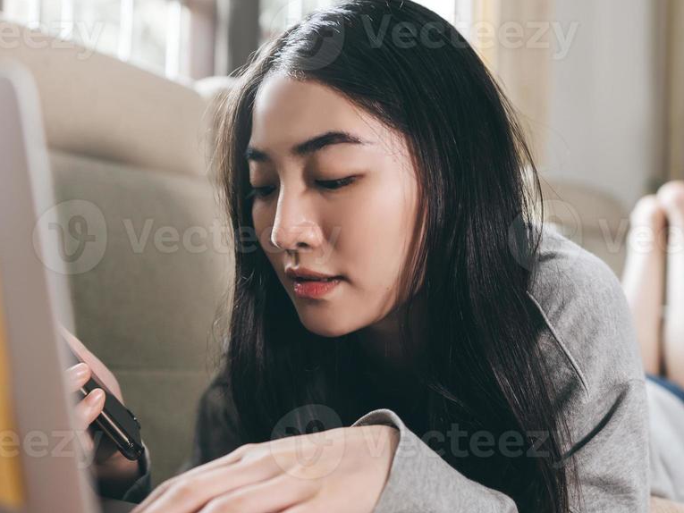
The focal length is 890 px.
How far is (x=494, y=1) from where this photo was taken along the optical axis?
8.47 feet

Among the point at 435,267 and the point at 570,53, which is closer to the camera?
the point at 435,267

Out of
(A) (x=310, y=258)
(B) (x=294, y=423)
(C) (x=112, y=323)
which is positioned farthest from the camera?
(C) (x=112, y=323)

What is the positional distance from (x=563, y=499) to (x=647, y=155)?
3.00 m

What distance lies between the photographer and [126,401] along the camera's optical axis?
1025 mm

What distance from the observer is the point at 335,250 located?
658 mm

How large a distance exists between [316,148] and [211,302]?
0.61 metres

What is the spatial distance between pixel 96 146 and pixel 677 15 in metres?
2.70

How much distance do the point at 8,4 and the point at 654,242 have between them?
1301mm

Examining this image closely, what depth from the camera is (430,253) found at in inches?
27.2

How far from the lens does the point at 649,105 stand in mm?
3381

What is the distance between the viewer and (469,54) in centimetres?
74

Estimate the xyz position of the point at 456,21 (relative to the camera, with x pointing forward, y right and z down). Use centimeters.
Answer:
(275, 35, -73)

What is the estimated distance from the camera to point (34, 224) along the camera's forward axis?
291mm

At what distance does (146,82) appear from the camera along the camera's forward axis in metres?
1.27

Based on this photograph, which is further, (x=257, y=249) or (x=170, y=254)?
(x=170, y=254)

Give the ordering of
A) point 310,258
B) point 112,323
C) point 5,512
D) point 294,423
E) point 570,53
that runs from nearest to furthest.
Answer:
point 5,512, point 310,258, point 294,423, point 112,323, point 570,53

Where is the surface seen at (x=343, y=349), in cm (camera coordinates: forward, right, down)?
(81, 0, 8)

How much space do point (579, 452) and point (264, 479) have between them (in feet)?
0.90

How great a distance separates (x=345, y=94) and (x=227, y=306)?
386 millimetres

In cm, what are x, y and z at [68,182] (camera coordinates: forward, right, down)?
(106, -32, -9)

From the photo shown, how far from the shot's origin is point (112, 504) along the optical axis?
0.61 meters

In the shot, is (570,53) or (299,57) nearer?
(299,57)
